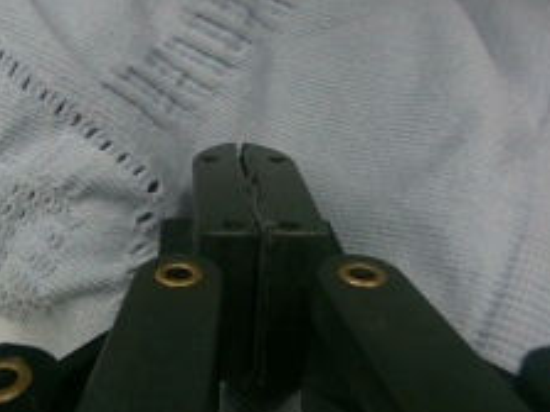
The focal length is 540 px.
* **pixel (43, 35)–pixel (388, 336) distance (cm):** 8.2
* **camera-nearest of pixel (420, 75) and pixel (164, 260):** pixel (164, 260)
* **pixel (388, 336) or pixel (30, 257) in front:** pixel (388, 336)
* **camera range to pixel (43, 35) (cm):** 9.8
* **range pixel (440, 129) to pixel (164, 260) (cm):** 6.2
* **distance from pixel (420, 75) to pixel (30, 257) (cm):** 8.3
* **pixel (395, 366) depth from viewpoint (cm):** 6.2
